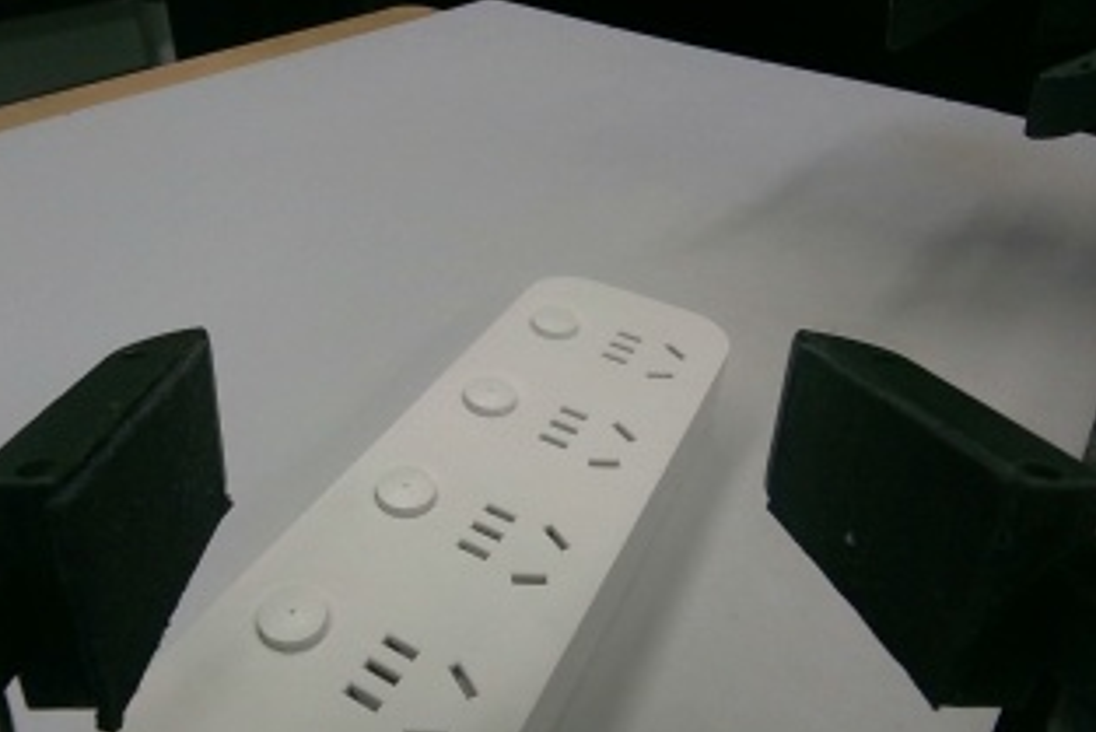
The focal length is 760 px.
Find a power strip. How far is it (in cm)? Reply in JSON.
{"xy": [355, 698], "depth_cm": 14.6}
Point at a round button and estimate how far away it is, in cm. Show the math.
Position in the image: (292, 618)
Edge pixels: (257, 618), (327, 618)
Size in the image = 327 − 257 = 70 px
Actual size ≈ 1.5 cm
Distance from the camera = focal length × actual size ÷ size in the image = 760 × 1.5 ÷ 70 = 16.3 cm
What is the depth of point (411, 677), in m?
0.150
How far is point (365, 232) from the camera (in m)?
0.346
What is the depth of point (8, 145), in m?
0.430
